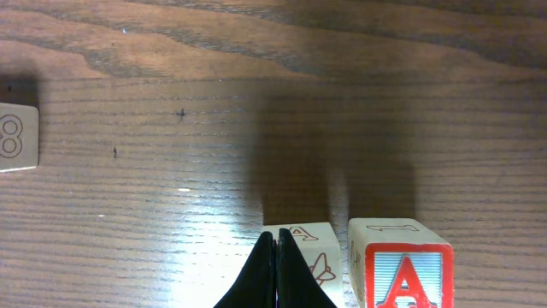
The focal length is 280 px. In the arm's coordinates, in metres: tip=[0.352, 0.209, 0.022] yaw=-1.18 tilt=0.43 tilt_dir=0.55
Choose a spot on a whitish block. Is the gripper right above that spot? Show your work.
Whitish block: at (314, 235)
Where the gripper would land: (276, 228)
Gap right in the image ~ 0.016 m
Gap up in the image ~ 0.002 m
Image right, in the arm's axes = (cos(yaw), sin(yaw)) = (cos(-1.18), sin(-1.18)) = (0.381, -0.925)
Image up, in the arm's axes = (-sin(yaw), cos(yaw)) = (0.925, 0.381)
Move = gap right * image right + gap up * image up = 0.016 * (0.381, -0.925) + 0.002 * (0.925, 0.381) = (0.008, -0.014) m
Goal = tip + move = (0.352, 0.209) + (0.008, -0.014) = (0.360, 0.195) m
Distance to move = sqrt(0.008**2 + (-0.014)**2) = 0.016 m
Lined up (within 0.02 m)? 0.016 < 0.02, so yes
